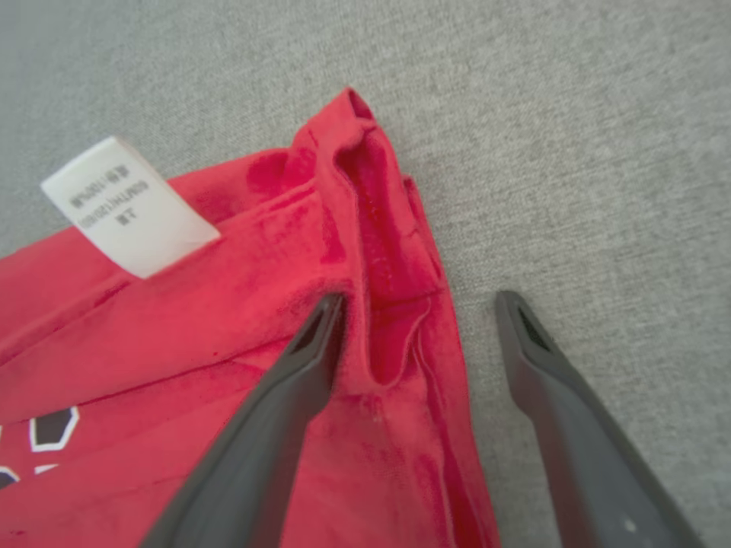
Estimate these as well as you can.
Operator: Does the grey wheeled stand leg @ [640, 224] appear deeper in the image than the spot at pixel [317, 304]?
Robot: I can't spot any grey wheeled stand leg.
